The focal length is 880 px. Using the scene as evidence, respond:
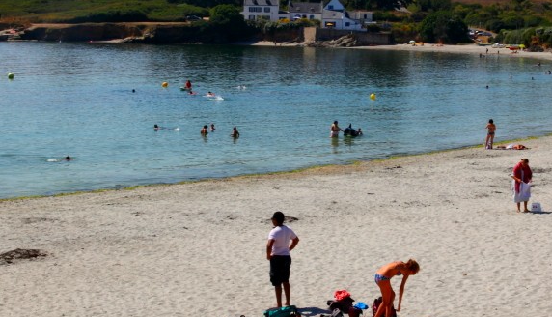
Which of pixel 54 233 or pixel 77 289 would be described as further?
pixel 54 233

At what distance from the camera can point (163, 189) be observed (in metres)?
27.4

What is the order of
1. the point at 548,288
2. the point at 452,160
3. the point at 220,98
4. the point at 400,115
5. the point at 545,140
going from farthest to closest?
the point at 220,98 > the point at 400,115 > the point at 545,140 > the point at 452,160 > the point at 548,288

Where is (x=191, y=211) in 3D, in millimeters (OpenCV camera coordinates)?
(-2189, 1370, 22959)

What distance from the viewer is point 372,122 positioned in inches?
1958

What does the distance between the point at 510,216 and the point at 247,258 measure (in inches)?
281

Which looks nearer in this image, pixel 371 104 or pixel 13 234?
pixel 13 234

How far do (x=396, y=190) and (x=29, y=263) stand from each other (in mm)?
11627

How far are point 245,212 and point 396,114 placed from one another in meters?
32.2

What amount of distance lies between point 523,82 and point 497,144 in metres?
41.8

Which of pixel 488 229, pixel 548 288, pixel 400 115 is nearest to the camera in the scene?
pixel 548 288

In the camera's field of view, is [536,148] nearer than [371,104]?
Yes

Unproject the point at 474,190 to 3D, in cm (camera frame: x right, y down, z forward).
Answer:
(574, 94, 2508)

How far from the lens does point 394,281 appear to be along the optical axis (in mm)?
15160

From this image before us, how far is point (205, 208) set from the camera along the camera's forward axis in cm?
2338

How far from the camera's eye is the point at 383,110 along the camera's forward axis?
183 feet

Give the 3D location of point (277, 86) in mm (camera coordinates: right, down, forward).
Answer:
(144, -6149, 75180)

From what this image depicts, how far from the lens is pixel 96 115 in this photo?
174ft

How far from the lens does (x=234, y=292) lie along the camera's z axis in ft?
49.5

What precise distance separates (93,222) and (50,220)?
121 cm

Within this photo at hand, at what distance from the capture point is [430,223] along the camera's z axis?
20.3 metres

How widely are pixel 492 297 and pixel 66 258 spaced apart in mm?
8588

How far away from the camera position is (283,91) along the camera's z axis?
70639 mm
